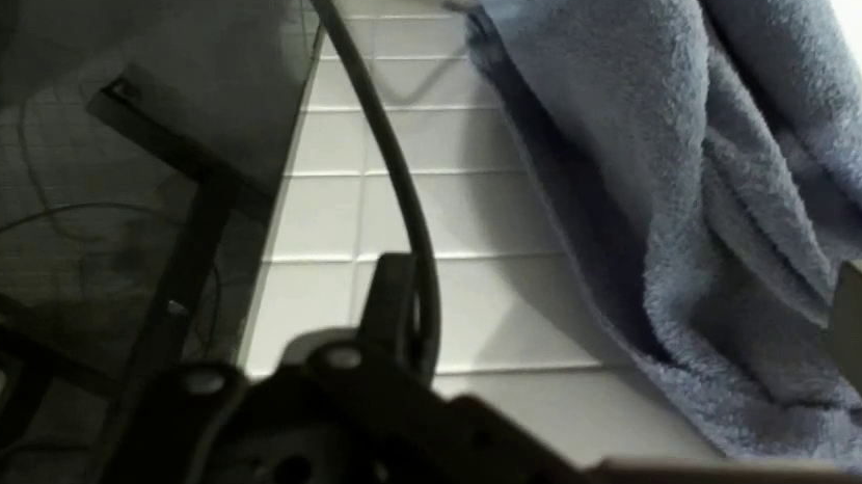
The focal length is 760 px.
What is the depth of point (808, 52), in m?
0.324
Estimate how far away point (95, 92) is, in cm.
148.4
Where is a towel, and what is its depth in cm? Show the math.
Position in the image: (609, 34)
Opposite edges: (554, 221), (860, 74)
Size in the image = √((860 − 554)² + (221 − 74)²) = 339 px
Real size ≈ 14.5 cm
Distance from the camera = focal length × real size / size in the image = 760 × 14.5 / 339 = 32.5 cm
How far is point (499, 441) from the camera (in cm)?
8.9
